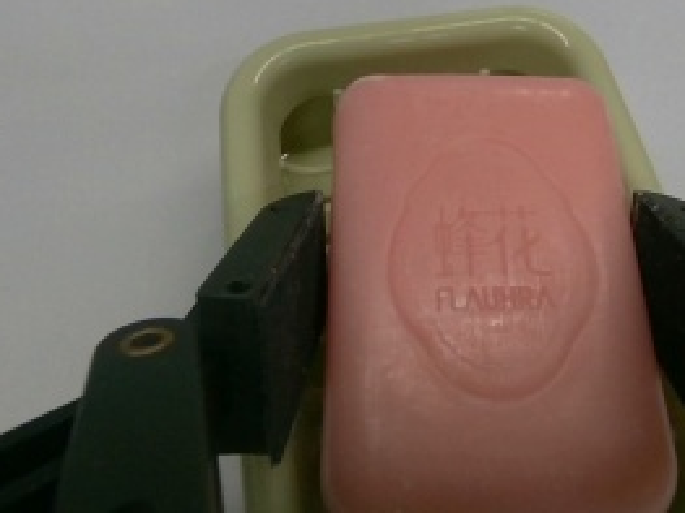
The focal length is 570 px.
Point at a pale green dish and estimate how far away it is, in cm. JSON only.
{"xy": [514, 40], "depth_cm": 13.0}
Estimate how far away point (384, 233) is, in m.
0.079
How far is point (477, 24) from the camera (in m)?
0.127
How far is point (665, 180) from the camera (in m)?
0.149
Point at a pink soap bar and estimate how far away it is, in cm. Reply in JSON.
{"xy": [496, 410], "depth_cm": 7.2}
